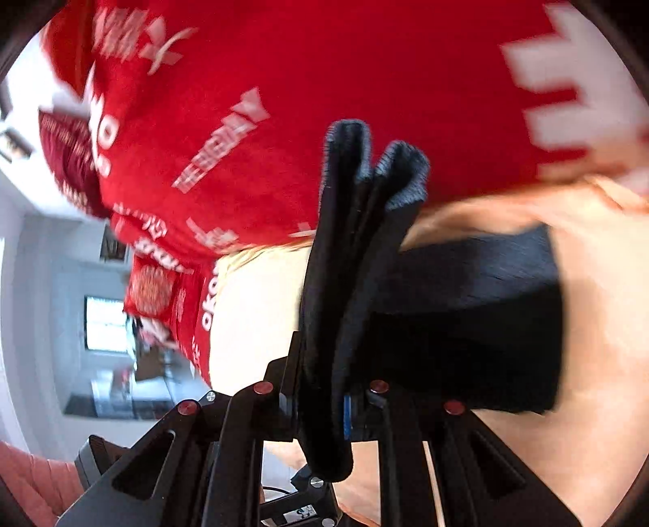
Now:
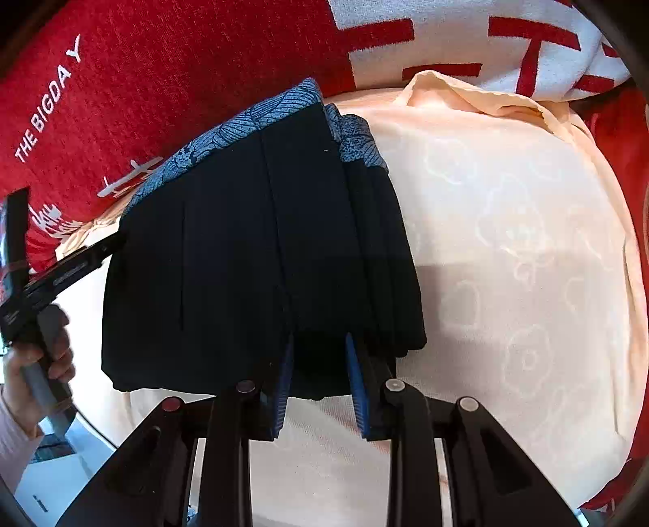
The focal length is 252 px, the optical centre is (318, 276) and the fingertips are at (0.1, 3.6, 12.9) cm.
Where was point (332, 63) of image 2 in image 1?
[522, 167]
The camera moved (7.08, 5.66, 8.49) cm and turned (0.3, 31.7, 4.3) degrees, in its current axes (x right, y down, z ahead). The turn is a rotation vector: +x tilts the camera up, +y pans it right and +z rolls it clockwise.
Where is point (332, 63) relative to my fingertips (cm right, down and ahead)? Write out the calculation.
Match in image 1: (522, 167)
Lens distortion: too large to triangulate
Depth by eye ≈ 14.1 cm
Right of the camera ≈ 1.1 cm
Down from the camera ≈ -16.4 cm
From the fingertips = (right, down, depth) − fingertips = (1.1, -16.4, 14.1) − (0.1, 3.6, 12.9) = (1.0, -20.0, 1.2) cm
Between the fingers? no
